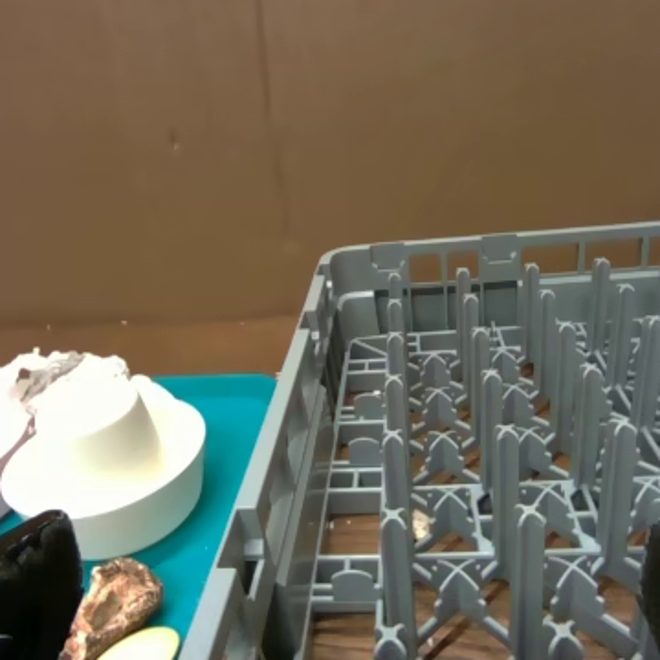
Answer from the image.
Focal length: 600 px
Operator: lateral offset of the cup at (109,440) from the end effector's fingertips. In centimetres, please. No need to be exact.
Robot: To line the gripper up with the cup at (109,440), it needs to move 14 centimetres to the left.
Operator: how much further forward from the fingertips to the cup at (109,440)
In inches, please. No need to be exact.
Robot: Projected onto the approach axis, the distance from the fingertips to the cup at (109,440) comes to 8 inches.
